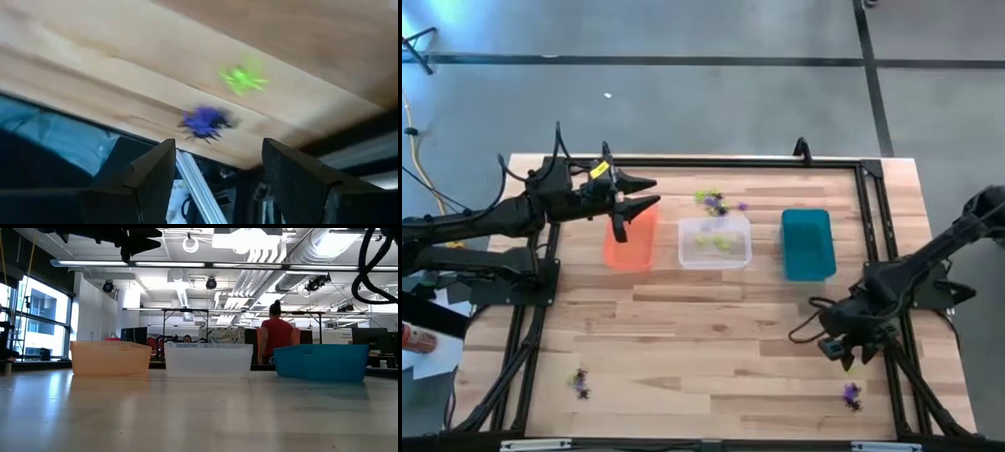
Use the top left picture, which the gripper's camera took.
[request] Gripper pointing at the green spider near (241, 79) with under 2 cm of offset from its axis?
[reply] No.
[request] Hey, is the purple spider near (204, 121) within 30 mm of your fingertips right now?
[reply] No.
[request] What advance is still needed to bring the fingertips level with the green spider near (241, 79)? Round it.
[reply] 3 cm in the pointing direction.
